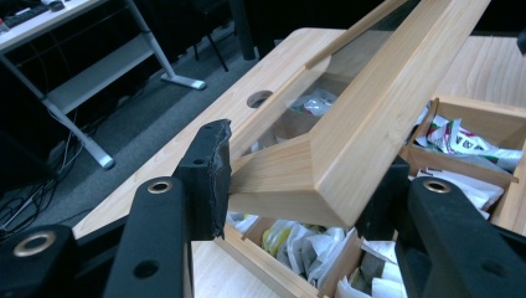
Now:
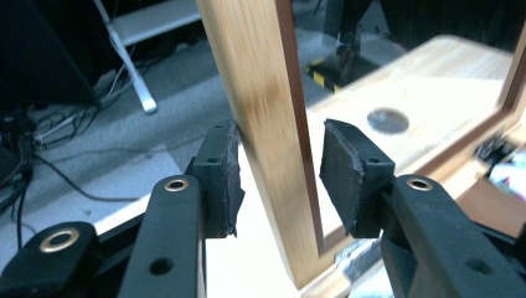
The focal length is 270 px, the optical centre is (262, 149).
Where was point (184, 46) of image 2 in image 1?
[125, 98]
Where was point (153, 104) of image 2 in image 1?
[109, 159]
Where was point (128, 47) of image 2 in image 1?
[70, 115]
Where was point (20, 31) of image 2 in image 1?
out of view
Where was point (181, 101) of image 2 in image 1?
[135, 147]
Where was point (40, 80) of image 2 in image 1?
out of view
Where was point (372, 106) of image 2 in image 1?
[250, 93]
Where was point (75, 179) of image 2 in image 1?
hidden
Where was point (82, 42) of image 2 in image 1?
[22, 124]
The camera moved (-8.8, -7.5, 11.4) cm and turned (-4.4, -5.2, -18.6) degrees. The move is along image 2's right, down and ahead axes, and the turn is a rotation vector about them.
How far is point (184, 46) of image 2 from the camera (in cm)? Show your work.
Same point in image 1: (125, 98)
Lens distortion: small
Corrected for the turn = (125, 98) rotated by (4.4, 5.2, 18.6) degrees = (177, 42)
Parallax in x = 177 - 184 = -7 px, too small to triangulate
Depth by eye: about 202.6 cm
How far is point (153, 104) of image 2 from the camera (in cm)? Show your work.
Same point in image 1: (109, 159)
Lens distortion: small
Corrected for the turn = (109, 159) rotated by (4.4, 5.2, 18.6) degrees = (146, 95)
Parallax in y = 95 - 104 = -9 px, too small to triangulate
Depth by eye: about 151.8 cm
